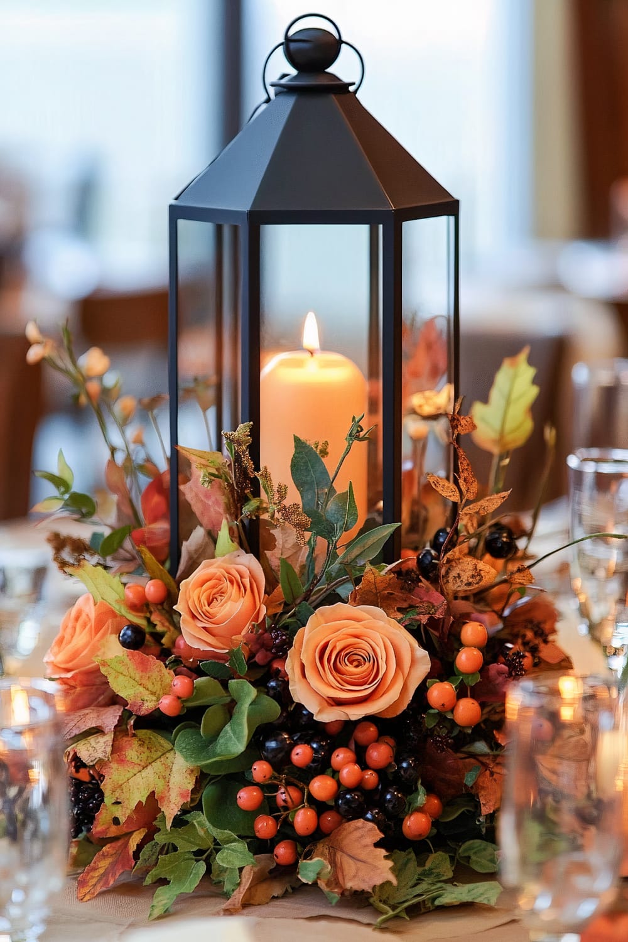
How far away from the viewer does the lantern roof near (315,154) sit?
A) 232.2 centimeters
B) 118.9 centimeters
B
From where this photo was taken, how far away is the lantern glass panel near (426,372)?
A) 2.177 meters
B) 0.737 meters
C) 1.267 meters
C
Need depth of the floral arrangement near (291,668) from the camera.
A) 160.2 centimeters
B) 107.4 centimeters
B
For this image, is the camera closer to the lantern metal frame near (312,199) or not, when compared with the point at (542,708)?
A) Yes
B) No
B
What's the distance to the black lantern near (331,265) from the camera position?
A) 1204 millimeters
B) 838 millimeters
A
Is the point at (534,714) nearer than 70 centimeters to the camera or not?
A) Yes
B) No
B
